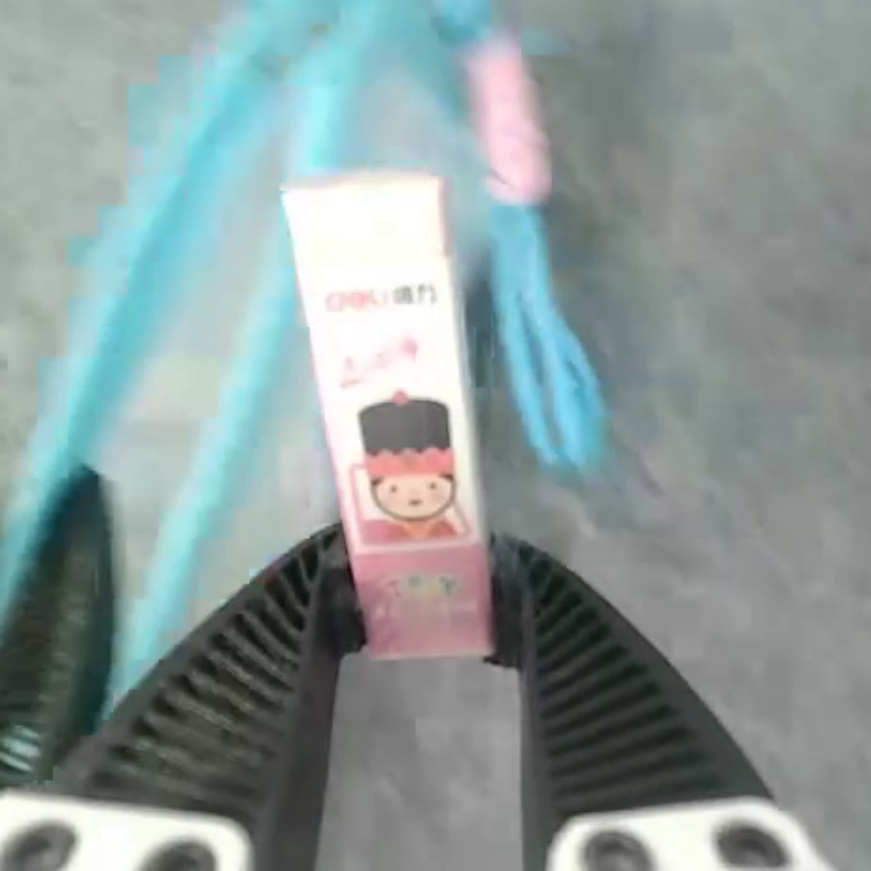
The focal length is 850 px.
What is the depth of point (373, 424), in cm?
11.4
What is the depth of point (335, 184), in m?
0.107
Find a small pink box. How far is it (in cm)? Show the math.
Position in the image: (393, 344)
Opposite edges: (362, 172), (420, 656)
Size in pixels = sqrt((420 - 362)^2 + (656 - 172)^2) = 487 px
Actual size ≈ 6.7 cm
Depth = focal length * actual size / size in pixels = 850 * 6.7 / 487 = 11.7 cm
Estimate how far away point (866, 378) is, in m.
0.250
